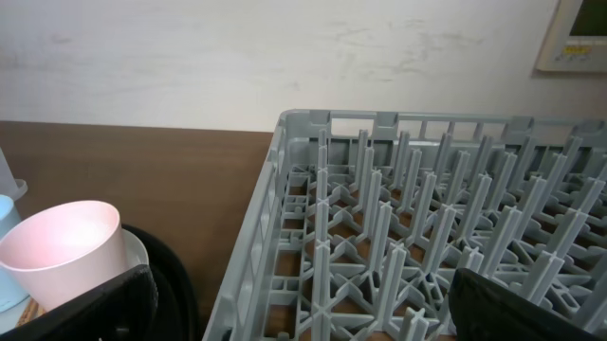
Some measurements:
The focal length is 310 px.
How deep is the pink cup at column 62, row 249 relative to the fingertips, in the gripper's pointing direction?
0.133 m
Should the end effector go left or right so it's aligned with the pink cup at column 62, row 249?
Left
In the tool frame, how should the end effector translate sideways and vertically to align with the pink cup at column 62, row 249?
Left: 0.203 m, down: 0.098 m
